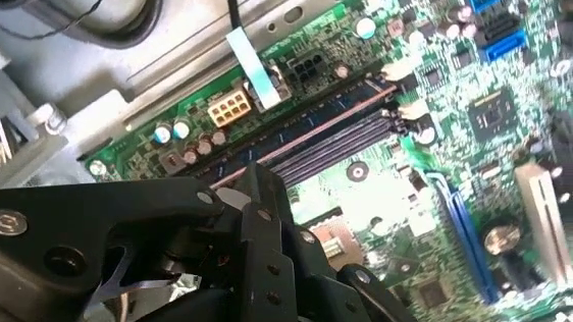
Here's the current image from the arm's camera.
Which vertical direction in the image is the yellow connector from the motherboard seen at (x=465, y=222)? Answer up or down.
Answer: Up.
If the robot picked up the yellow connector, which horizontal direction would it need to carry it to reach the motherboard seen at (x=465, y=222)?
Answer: Right.
